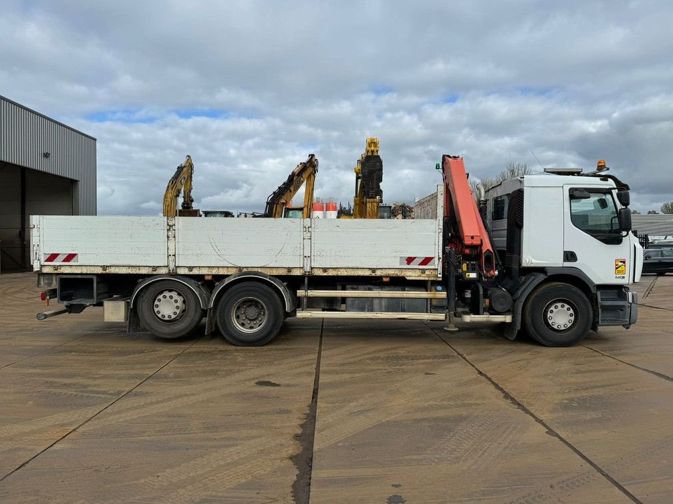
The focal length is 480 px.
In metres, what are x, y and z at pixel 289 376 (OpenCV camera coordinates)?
(-0.59, 1.56, 6.05)

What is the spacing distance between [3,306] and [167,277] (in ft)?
28.1

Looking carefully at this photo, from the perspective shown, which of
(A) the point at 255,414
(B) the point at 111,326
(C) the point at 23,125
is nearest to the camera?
(A) the point at 255,414

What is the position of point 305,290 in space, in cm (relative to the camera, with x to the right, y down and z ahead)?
(-51, 63, 787)

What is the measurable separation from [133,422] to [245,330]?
3.32 meters

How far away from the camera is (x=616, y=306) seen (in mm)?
7781

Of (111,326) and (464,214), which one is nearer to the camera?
(464,214)

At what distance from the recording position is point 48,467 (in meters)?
3.61

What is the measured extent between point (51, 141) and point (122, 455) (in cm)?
2654

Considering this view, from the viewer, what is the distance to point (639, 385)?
5668mm

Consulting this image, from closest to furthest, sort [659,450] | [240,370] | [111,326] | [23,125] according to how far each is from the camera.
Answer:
[659,450]
[240,370]
[111,326]
[23,125]

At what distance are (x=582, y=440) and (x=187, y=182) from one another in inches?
373

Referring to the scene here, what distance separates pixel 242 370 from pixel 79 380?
6.40 feet

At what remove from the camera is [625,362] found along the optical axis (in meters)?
6.82

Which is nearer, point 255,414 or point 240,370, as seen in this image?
point 255,414

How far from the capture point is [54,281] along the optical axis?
310 inches

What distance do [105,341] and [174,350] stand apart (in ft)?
5.18

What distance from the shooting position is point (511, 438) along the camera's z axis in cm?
413

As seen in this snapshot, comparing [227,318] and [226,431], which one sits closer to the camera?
[226,431]

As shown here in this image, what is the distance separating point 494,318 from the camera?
7.71 m

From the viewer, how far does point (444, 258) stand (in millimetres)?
7974

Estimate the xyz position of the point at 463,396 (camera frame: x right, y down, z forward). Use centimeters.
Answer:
(138, 158, 525)

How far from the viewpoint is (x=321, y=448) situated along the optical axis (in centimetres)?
394
